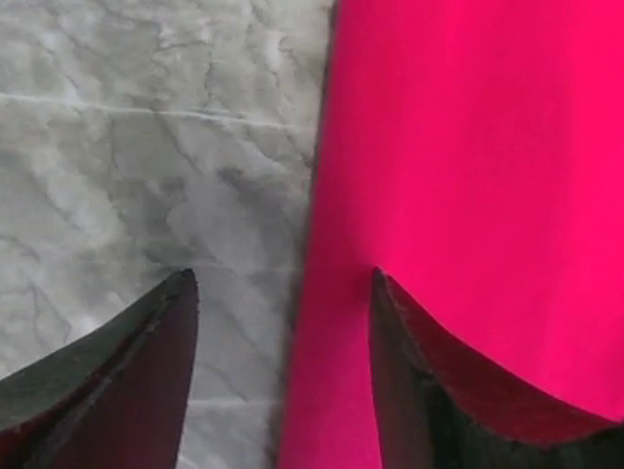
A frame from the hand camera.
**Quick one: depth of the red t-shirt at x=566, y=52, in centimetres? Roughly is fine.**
Around 14 centimetres.

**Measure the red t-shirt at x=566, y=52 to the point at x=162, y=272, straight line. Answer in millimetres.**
Around 100 millimetres.

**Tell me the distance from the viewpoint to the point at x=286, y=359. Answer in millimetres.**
Around 172 millimetres.

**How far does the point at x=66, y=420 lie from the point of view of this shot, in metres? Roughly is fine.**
Around 0.07 metres.

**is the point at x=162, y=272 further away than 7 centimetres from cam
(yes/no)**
Yes.

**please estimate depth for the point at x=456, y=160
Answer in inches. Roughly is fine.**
Around 6 inches.

